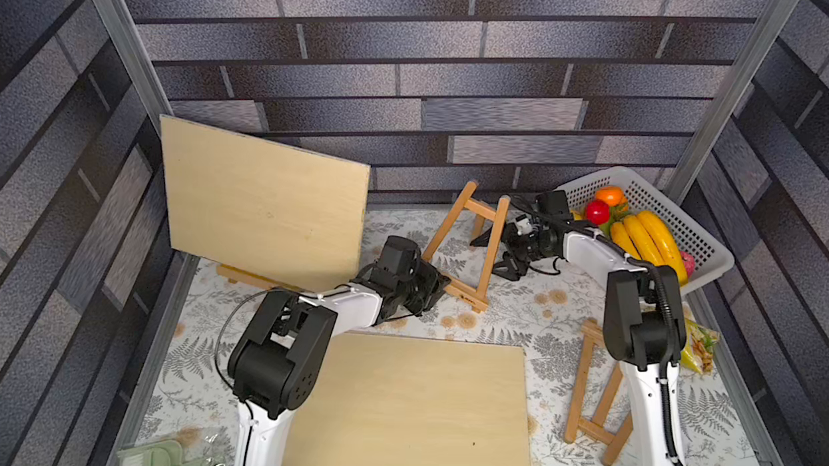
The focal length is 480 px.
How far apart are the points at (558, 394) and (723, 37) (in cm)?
76.2
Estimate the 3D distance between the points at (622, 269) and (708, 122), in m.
0.584
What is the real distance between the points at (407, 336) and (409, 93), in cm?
51.6
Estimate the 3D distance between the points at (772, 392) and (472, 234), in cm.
64.3
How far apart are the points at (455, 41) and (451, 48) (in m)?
0.015
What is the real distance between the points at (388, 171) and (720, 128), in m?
0.749
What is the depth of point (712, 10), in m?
0.900
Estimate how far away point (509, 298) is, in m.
1.066
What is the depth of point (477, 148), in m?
1.145
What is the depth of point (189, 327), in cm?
101.8
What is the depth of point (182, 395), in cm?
92.2
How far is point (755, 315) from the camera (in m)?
0.951
